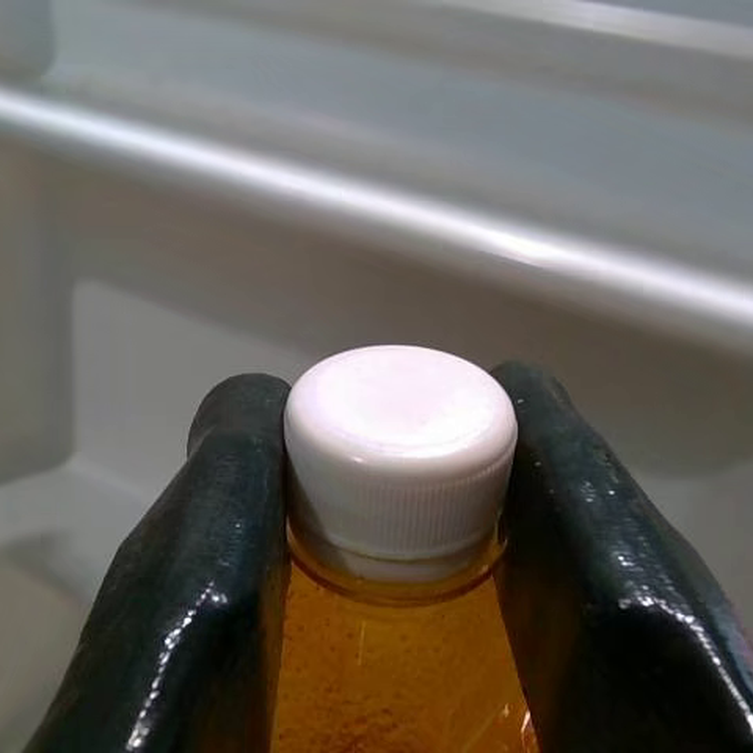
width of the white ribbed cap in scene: 2.5 cm.
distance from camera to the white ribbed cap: 7.3 cm.
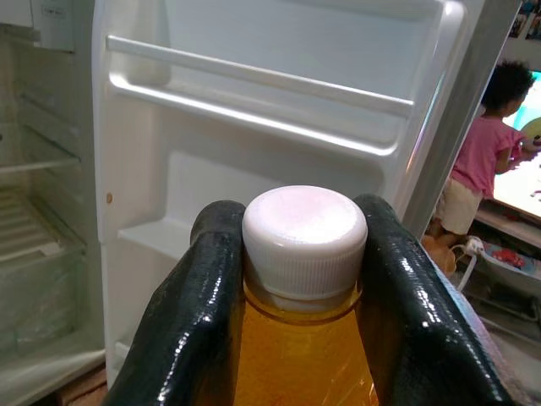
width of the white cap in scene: 2.6 cm.
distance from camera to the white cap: 7.3 cm.
